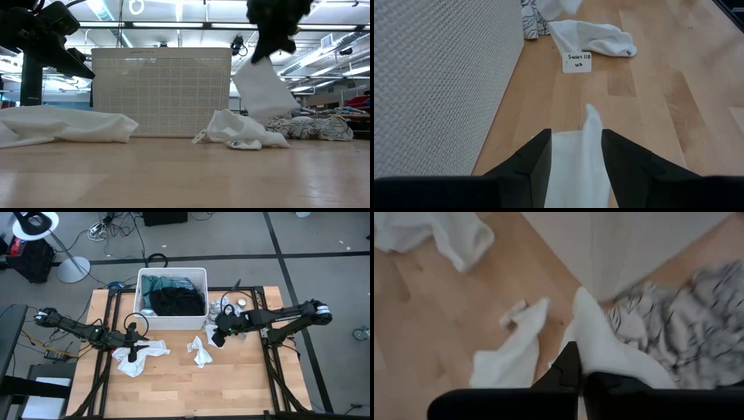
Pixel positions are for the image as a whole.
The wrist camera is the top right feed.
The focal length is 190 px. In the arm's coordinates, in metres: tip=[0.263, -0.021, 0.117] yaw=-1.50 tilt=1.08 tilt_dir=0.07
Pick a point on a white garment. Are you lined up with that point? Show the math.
White garment: at (576, 168)
Spot straight below the gripper: (570, 192)
Error right in the picture ≈ 0.007 m
Error up in the picture ≈ 0.027 m
Picture right, in the arm's axes = (cos(yaw), sin(yaw)) = (cos(-1.50), sin(-1.50)) = (0.071, -0.997)
Picture up, in the arm's axes = (-sin(yaw), cos(yaw)) = (0.997, 0.071)
Move = error right · picture right + error up · picture up = 0.007 · (0.071, -0.997) + 0.027 · (0.997, 0.071) = (0.027, -0.005) m
Goal = tip + move = (0.263, -0.021) + (0.027, -0.005) = (0.290, -0.026) m
Distance to move = √(0.027² + (-0.005)²) = 0.027 m
Lined up (within 0.02 m)? 0.027 ≥ 0.02, so no
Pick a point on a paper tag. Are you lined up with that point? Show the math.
Paper tag: at (577, 62)
Spot straight below the gripper: (570, 192)
Error right in the picture ≈ 0.018 m
Error up in the picture ≈ 0.210 m
Picture right, in the arm's axes = (cos(yaw), sin(yaw)) = (cos(-1.50), sin(-1.50)) = (0.071, -0.997)
Picture up, in the arm's axes = (-sin(yaw), cos(yaw)) = (0.997, 0.071)
Move = error right · picture right + error up · picture up = 0.018 · (0.071, -0.997) + 0.210 · (0.997, 0.071) = (0.211, -0.003) m
Goal = tip + move = (0.263, -0.021) + (0.211, -0.003) = (0.474, -0.024) m
Distance to move = √(0.211² + (-0.003)²) = 0.211 m
Lined up (within 0.02 m)? 0.211 ≥ 0.02, so no
